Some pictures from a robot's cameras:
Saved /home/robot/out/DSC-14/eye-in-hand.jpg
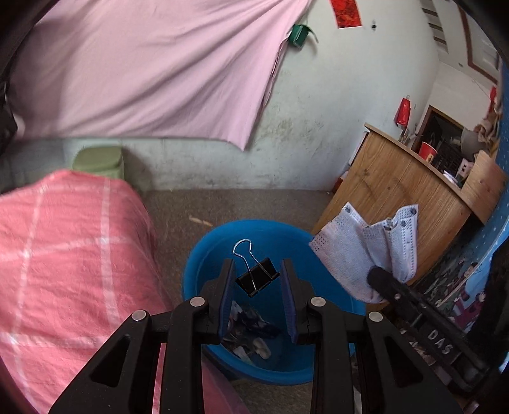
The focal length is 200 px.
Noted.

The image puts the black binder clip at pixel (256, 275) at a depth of 10.9cm.
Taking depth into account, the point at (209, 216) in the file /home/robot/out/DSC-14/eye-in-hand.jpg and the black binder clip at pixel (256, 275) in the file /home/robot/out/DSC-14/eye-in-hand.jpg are 93.2cm apart.
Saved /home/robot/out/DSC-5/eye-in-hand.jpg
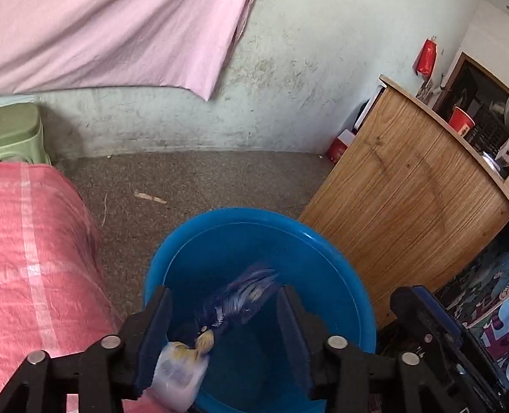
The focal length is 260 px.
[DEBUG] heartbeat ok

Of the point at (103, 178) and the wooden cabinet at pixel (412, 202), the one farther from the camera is the point at (103, 178).
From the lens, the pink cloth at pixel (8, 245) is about 11.9cm away.
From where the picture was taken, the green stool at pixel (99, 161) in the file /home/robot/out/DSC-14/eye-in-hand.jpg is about 55.5cm away.
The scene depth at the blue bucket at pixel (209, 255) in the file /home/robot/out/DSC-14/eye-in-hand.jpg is 26.2cm.
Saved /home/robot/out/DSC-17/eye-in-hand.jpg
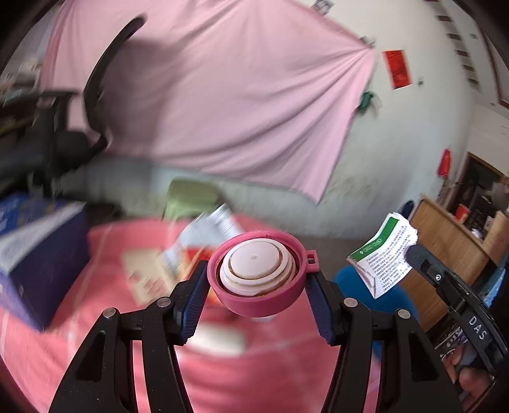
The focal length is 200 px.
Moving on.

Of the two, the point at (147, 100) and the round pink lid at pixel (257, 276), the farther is the point at (147, 100).
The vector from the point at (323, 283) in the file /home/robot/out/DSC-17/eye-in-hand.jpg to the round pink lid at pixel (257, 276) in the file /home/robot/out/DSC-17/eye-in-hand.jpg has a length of 3.3cm.
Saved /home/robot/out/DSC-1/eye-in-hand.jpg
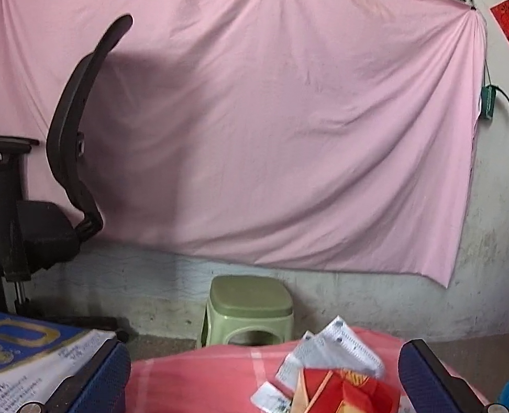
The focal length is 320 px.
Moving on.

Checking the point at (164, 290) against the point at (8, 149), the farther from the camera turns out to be the point at (164, 290).
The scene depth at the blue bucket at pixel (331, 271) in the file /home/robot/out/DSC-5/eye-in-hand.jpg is 33.9cm.
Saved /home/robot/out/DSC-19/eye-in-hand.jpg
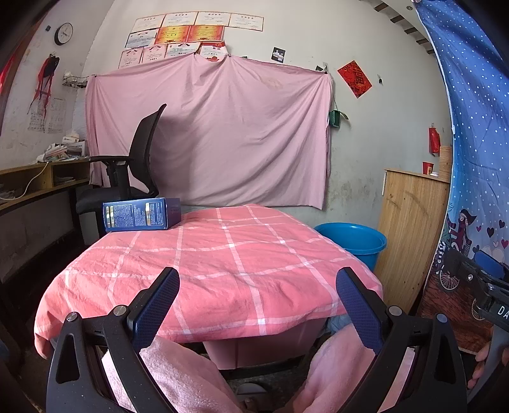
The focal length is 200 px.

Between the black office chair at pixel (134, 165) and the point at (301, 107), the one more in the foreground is the black office chair at pixel (134, 165).
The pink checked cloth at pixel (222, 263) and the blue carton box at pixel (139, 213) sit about 24.6cm from each other.
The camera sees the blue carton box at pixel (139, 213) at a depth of 39.6cm.
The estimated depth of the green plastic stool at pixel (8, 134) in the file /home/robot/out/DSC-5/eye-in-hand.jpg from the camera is 43.4cm.
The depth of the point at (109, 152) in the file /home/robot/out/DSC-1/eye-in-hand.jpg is 89.3cm.
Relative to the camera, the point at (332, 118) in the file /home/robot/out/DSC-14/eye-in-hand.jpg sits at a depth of 128.7cm.
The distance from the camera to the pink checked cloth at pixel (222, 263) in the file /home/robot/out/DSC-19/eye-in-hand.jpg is 30.4cm.
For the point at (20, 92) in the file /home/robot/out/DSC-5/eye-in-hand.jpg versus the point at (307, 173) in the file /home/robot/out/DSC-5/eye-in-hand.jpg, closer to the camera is the point at (20, 92) in the file /home/robot/out/DSC-5/eye-in-hand.jpg.
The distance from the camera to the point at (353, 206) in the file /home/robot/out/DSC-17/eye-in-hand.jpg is 145.1cm.
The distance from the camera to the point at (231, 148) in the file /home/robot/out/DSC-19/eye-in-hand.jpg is 125.4cm.
